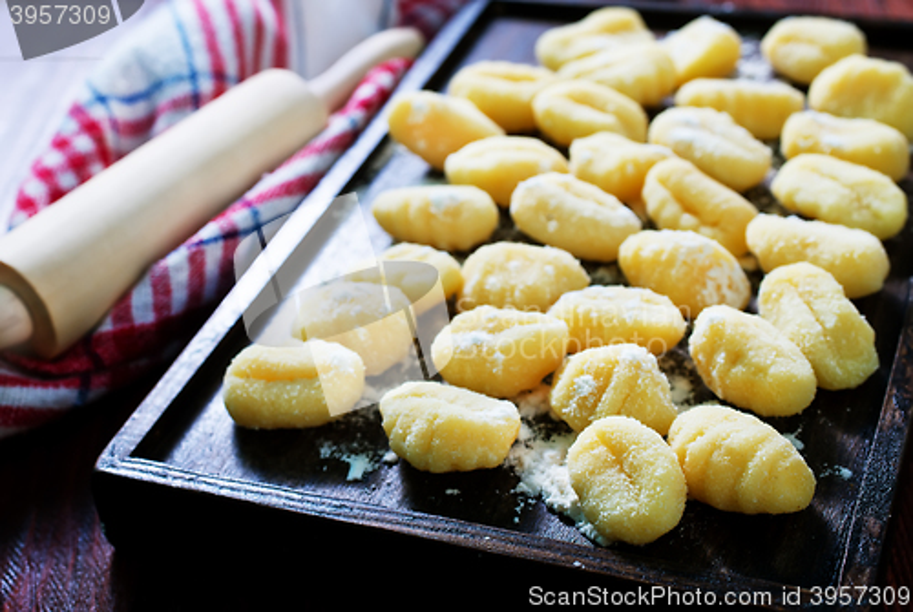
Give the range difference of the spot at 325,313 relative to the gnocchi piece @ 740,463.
3.9 centimetres
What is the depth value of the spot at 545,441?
27.0 centimetres
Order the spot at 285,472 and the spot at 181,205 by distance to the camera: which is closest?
the spot at 285,472
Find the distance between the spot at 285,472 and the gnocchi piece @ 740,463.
9.1 centimetres
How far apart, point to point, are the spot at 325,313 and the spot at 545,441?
5.7 centimetres
